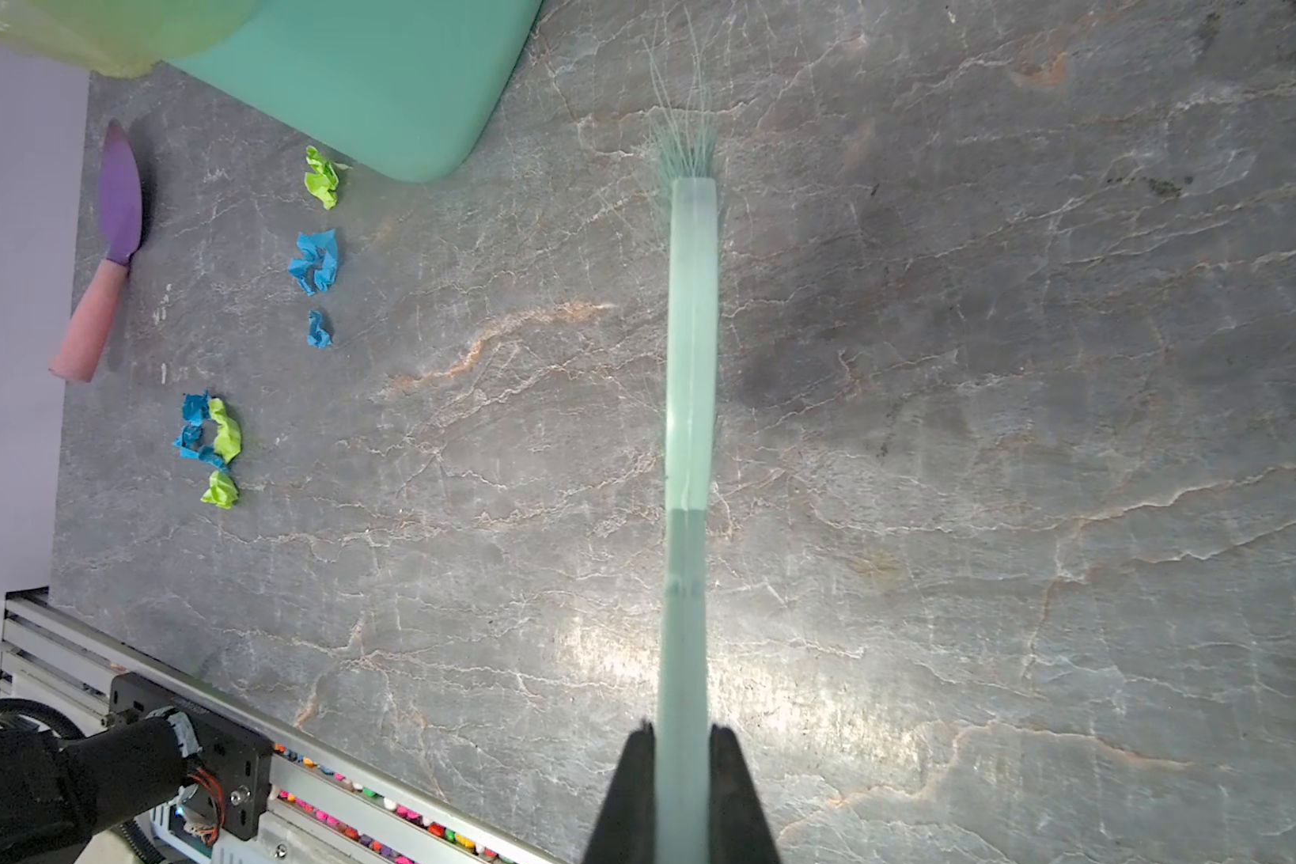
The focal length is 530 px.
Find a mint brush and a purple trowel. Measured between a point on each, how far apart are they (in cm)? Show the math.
Mint brush: pixel (686, 140), depth ≈ 28.5 cm
Purple trowel: pixel (74, 364), depth ≈ 45.6 cm
Offset in the image plane ≈ 52.8 cm
Depth offset = 45.6 − 28.5 = 17.1 cm
Straight-line distance = √(offset in the image plane² + depth offset²) = √(52.8² + 17.1²) = 55.5 cm
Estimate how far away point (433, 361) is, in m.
0.347
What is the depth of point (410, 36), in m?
0.263
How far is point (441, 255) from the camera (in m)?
0.346
